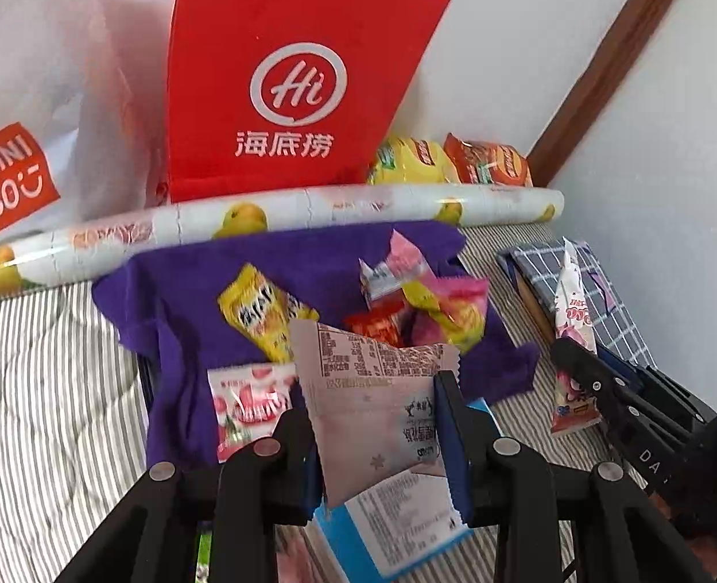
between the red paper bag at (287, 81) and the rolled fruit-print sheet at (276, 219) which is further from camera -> The rolled fruit-print sheet is the farther one.
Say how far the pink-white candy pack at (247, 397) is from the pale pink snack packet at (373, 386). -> Straight line: 175 millimetres.
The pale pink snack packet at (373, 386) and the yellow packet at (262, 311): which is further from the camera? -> The yellow packet.
